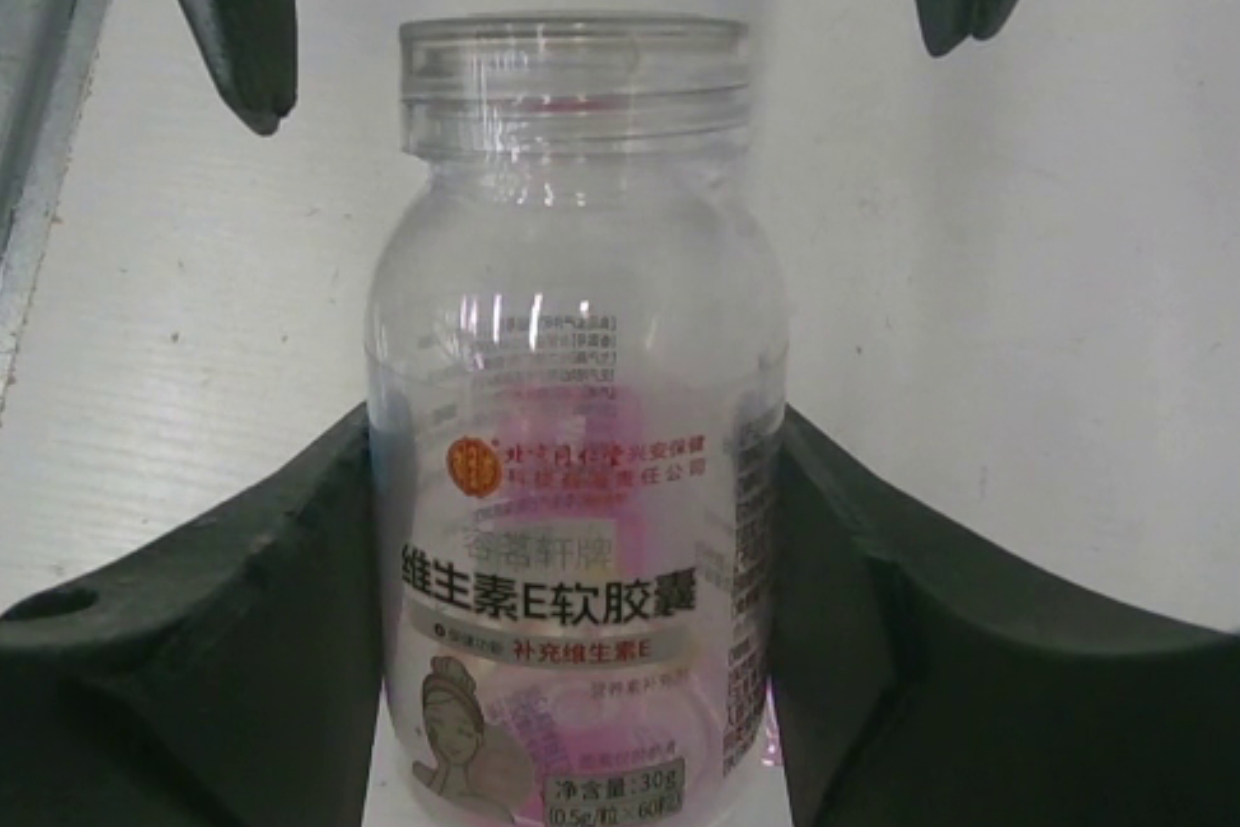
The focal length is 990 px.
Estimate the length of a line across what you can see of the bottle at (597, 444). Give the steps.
Actual span ≈ 4.6 cm
Endpoints: (373, 444), (775, 444)
Span in pixels = 775 - 373 = 402 px
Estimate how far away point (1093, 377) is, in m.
0.29
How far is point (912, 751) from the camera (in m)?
0.07
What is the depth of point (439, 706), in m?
0.11
